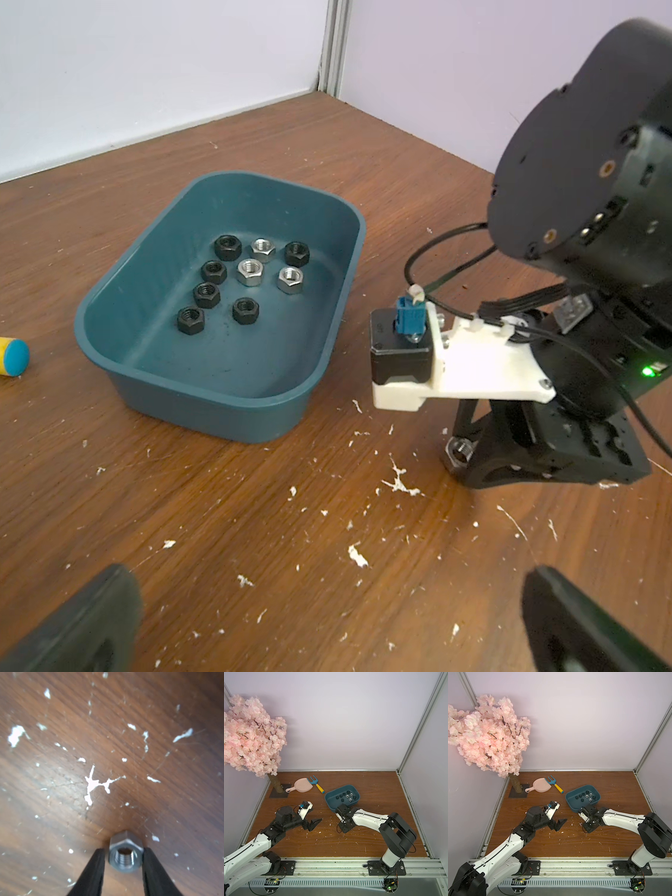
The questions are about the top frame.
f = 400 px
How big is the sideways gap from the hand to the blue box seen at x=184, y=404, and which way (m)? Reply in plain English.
The lateral shift required before the jaws line up with the blue box seen at x=184, y=404 is 0.085 metres to the left.
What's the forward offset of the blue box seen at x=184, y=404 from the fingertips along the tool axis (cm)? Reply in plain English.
Projected onto the approach axis, the distance from the fingertips to the blue box seen at x=184, y=404 comes to 14.0 centimetres.
